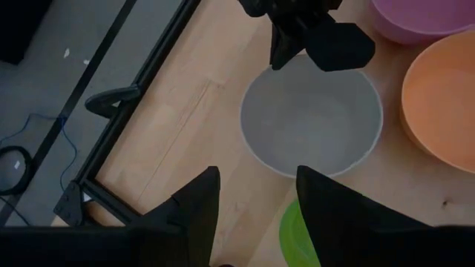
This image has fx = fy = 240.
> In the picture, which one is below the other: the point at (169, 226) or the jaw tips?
The point at (169, 226) appears below the jaw tips in the picture.
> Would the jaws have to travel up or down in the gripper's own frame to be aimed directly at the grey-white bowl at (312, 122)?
It's down.
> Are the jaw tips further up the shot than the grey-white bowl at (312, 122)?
No.
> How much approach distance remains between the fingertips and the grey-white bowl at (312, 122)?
Still 25.6 cm.
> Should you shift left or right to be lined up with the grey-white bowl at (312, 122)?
The answer is right.
